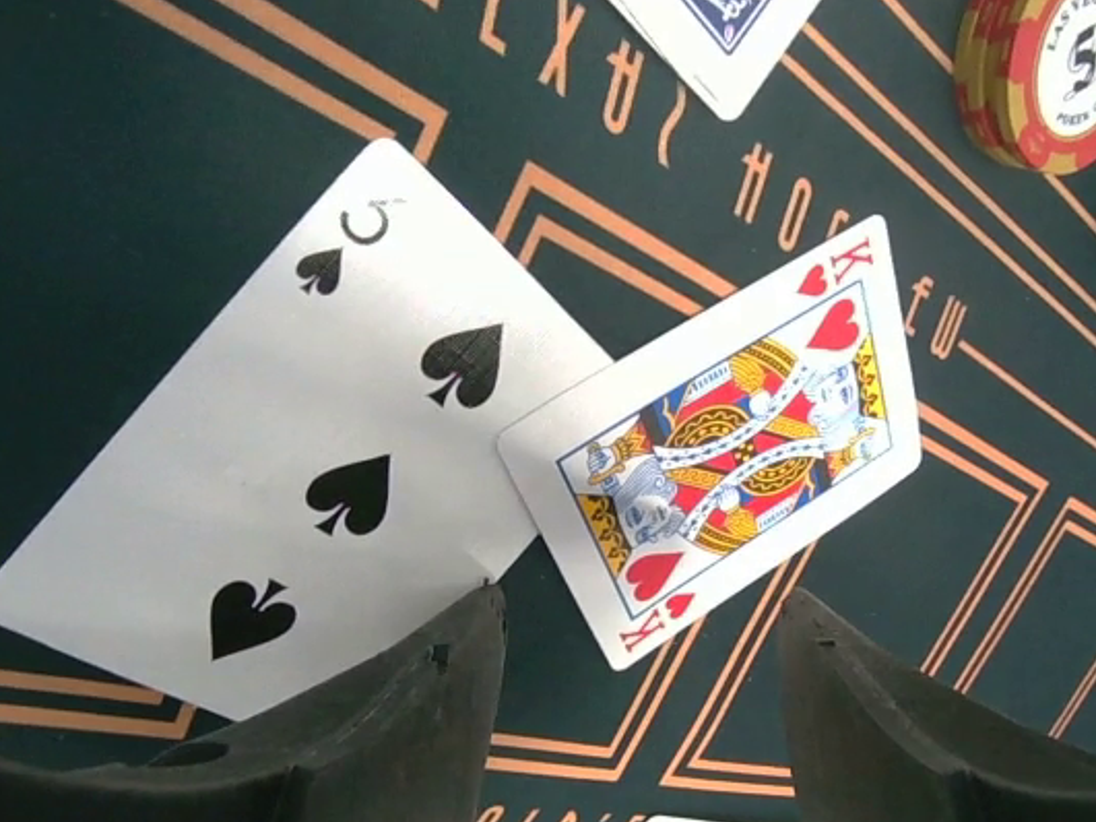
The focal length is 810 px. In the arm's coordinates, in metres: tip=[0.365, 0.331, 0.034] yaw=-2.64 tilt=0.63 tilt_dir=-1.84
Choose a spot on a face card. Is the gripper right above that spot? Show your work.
Face card: at (671, 478)
Spot straight below the gripper: (603, 575)
Error right in the image ≈ 0.016 m
Error up in the image ≈ 0.019 m
Image right, in the arm's axes = (cos(yaw), sin(yaw)) = (cos(-2.64), sin(-2.64)) = (-0.877, -0.481)
Image up, in the arm's axes = (-sin(yaw), cos(yaw)) = (0.481, -0.877)
Move = error right · image right + error up · image up = 0.016 · (-0.877, -0.481) + 0.019 · (0.481, -0.877) = (-0.005, -0.024) m
New position = tip + move = (0.365, 0.331) + (-0.005, -0.024) = (0.360, 0.307) m
Length of the move = √((-0.005)² + (-0.024)²) = 0.025 m
Lined up (within 0.02 m)? 0.025 ≥ 0.02, so no
